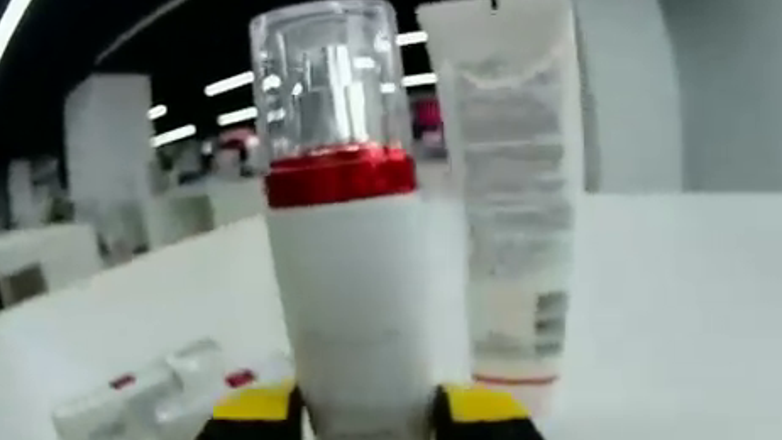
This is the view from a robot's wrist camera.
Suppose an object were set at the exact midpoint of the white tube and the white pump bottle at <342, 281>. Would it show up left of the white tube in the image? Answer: yes
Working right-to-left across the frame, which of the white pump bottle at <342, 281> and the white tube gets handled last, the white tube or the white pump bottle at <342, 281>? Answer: the white pump bottle
